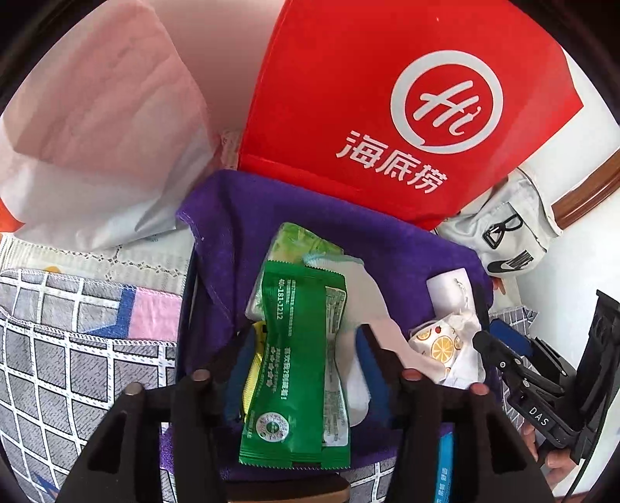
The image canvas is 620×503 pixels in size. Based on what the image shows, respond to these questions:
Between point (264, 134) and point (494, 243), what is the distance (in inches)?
12.21

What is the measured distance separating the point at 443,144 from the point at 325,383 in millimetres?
176

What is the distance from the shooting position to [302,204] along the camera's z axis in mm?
185

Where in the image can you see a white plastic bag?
(97, 136)

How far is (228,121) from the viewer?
0.661 ft

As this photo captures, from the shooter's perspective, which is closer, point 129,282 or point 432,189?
point 129,282

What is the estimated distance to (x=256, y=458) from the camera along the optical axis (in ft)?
0.286

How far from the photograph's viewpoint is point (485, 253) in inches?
10.50

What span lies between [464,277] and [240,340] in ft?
0.818

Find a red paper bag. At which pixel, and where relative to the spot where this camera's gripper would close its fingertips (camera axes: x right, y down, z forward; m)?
[368, 97], offset (0.037, -0.136, -0.020)

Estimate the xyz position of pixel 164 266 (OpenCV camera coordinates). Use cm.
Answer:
(-10.7, -0.2, 15.7)

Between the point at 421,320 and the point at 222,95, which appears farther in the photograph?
the point at 421,320

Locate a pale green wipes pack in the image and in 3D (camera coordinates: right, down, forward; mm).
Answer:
(298, 240), at (-5, -21, 173)

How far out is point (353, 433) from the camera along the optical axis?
15.7 centimetres

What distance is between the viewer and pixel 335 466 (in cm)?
8.9

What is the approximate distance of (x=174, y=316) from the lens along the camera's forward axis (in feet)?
0.485

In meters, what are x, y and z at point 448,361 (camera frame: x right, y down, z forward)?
(0.142, 0.093, 0.195)

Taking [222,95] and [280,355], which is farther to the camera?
[222,95]

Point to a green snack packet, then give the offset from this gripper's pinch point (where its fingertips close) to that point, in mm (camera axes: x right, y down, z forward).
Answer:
(298, 368), offset (-4, 17, -15)

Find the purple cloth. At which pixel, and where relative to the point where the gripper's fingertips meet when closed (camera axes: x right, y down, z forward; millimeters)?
(233, 232), offset (-53, -61, 37)

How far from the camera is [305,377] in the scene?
0.372 ft
